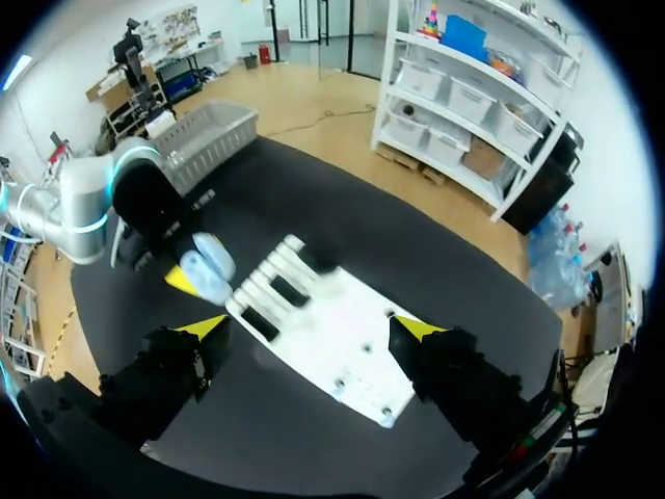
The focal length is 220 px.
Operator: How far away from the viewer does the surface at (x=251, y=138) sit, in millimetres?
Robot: 494 mm
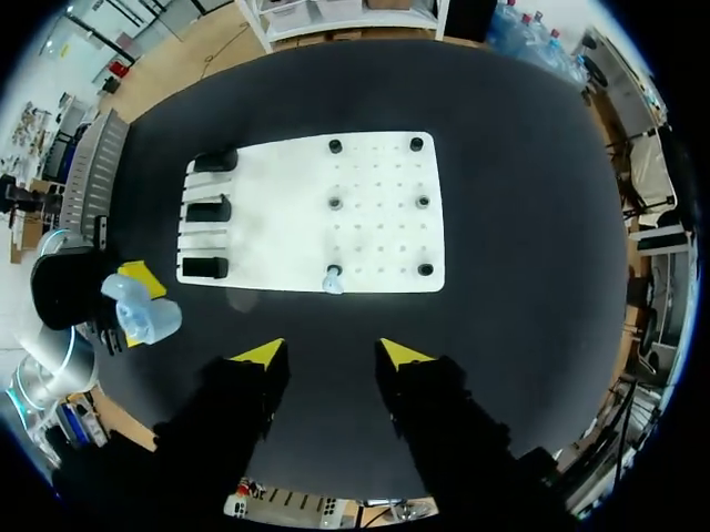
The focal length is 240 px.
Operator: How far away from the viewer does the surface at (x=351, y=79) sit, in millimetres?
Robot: 226 mm
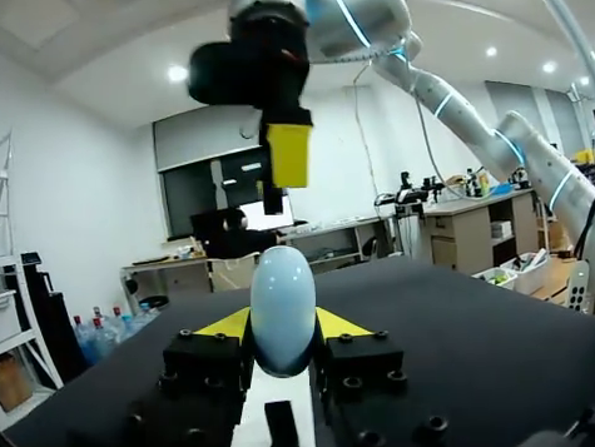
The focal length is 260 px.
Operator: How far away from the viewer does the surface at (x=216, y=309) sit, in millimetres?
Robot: 569 mm
